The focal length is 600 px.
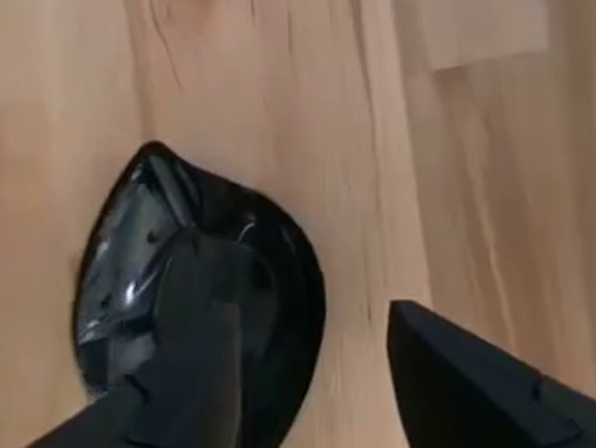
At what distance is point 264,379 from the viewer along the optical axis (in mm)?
180

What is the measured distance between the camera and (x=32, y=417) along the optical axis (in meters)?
0.230

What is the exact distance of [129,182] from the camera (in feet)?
0.615

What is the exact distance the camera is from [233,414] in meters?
0.092

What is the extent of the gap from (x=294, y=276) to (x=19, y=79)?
5.53 inches

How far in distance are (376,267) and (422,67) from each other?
0.065m

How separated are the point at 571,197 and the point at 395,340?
0.103m

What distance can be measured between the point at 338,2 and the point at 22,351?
0.583ft

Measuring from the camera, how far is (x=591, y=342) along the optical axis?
6.99 inches

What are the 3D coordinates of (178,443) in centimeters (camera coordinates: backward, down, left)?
(-5.9, 2.2, 1.2)

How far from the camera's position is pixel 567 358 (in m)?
0.179

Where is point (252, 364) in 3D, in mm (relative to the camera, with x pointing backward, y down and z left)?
(-180, 43, 14)

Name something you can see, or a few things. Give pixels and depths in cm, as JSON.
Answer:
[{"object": "round black plate", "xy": [281, 291], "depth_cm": 18.1}]

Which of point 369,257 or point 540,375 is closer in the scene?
point 540,375

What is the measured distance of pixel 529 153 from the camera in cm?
18.2

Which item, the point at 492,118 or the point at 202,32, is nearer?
the point at 492,118

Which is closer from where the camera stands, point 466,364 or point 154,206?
point 466,364

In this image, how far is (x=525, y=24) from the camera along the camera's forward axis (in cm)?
18.1
